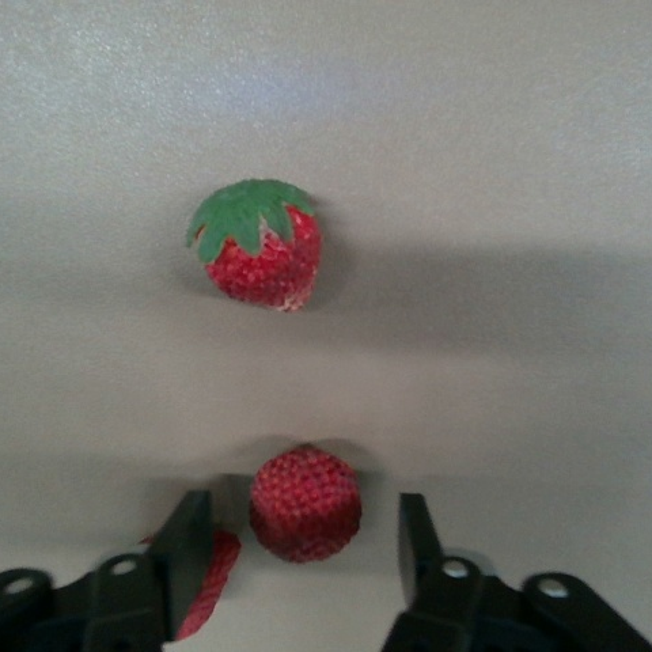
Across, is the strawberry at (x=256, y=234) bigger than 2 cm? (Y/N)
Y

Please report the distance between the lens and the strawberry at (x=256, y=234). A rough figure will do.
11 cm

